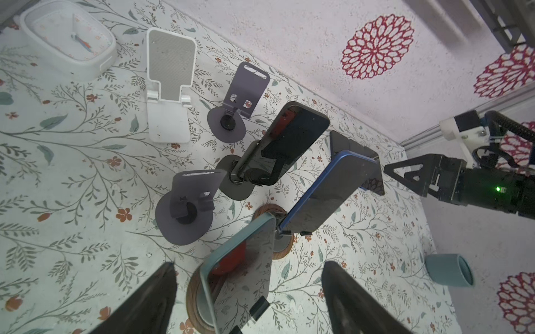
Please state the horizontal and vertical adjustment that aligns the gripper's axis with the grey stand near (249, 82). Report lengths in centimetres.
Move 0.8 cm left and 6.2 cm up.
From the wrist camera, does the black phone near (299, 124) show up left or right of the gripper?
Right, judging by the image.
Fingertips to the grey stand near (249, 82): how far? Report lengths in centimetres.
roughly 28.8 cm
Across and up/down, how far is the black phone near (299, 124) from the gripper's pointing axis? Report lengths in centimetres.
You'd move 5.6 cm right and 2.6 cm up.
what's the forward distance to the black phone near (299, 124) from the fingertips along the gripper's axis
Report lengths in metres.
Approx. 0.165 m.
